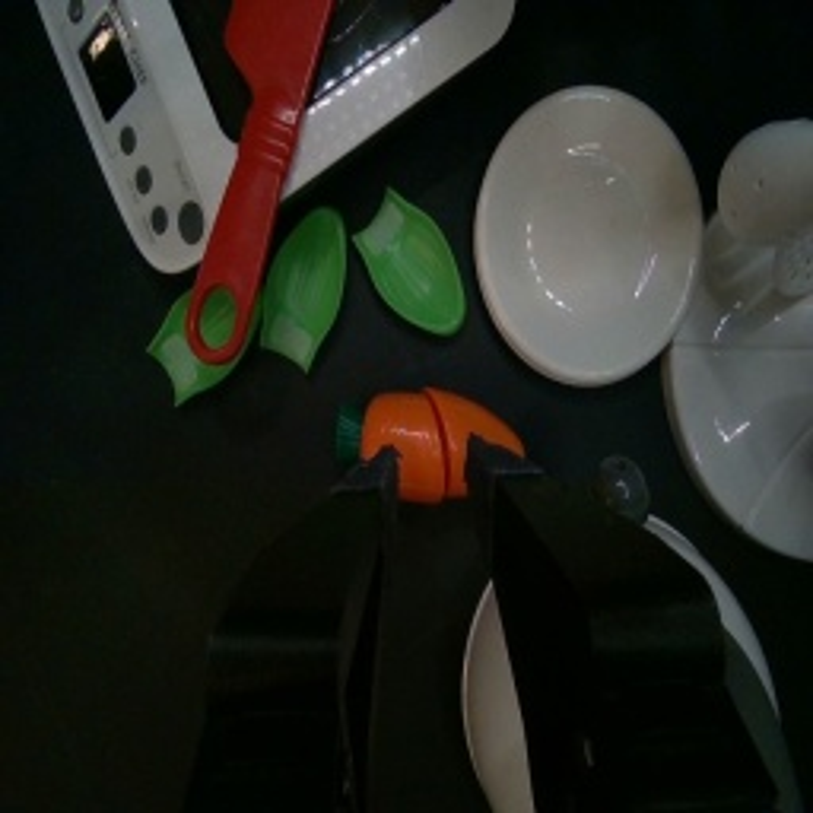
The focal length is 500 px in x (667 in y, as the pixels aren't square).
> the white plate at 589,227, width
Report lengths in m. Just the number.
0.095
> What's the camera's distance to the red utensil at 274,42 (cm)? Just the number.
20.3
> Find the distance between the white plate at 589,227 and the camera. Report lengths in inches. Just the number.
8.6
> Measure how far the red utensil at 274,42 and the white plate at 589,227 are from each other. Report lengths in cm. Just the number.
14.5
